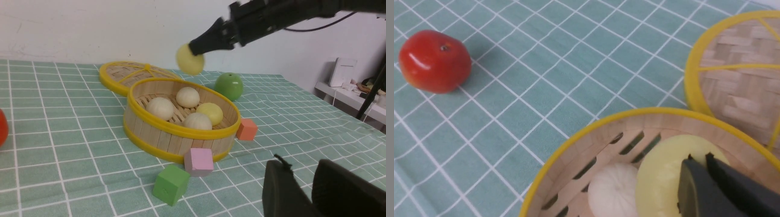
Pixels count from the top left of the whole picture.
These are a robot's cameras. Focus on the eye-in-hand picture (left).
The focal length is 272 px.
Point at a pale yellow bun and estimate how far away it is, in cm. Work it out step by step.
Pixel: (190, 62)
Opposite edges: (177, 51), (202, 70)
Size in pixels = sqrt((202 - 177)**2 + (70 - 51)**2) = 31 px
Actual size ~ 6.0 cm
Distance from the camera = focal length * actual size / size in pixels = 272 * 6.0 / 31 = 52.6 cm
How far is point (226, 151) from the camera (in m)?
0.48
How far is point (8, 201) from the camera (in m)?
0.29
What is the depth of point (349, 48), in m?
1.36
